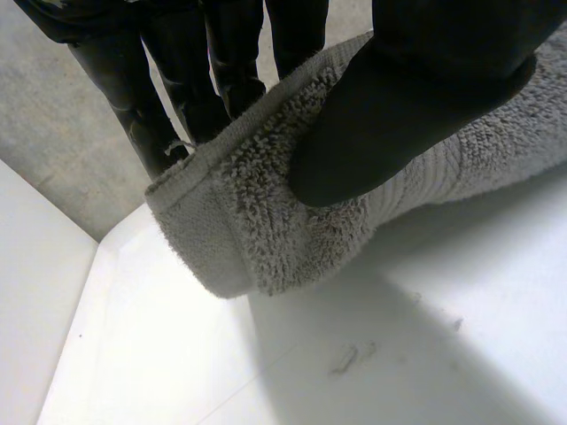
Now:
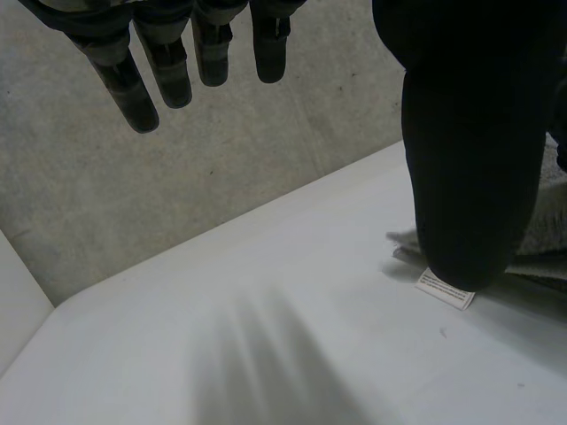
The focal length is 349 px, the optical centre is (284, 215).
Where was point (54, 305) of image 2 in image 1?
[98, 241]
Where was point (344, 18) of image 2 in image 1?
out of view
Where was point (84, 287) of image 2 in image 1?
[119, 220]
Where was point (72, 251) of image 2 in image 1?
[97, 188]
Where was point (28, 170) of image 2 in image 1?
[29, 116]
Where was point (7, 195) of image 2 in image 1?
[18, 145]
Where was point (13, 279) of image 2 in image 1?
[54, 222]
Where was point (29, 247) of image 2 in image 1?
[57, 192]
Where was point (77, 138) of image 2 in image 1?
[65, 72]
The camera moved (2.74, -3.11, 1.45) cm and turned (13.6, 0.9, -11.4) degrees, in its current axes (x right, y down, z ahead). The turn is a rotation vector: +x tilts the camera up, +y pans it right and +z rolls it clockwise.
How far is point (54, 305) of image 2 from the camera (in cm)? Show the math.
Match in image 1: (98, 241)
Lens distortion: small
With the camera's turn undone = (98, 241) rotated by (-13.6, -0.9, 11.4) degrees = (74, 287)
Disparity in x = 74 - 54 = 20 px
Pixels from centre = 74 - 284 = -210 px
Depth = (focal length × move right - pixels from centre × move ahead) / disparity = (349 × 2.74 - (-210) × 1.45) / 20 = (956.26 - (-304.5)) / 20 = 1260.76 / 20 = 63.0 cm
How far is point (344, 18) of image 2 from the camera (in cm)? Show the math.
Match in image 1: out of view, so can't triangulate
Depth by eye ≈ 68.2 cm
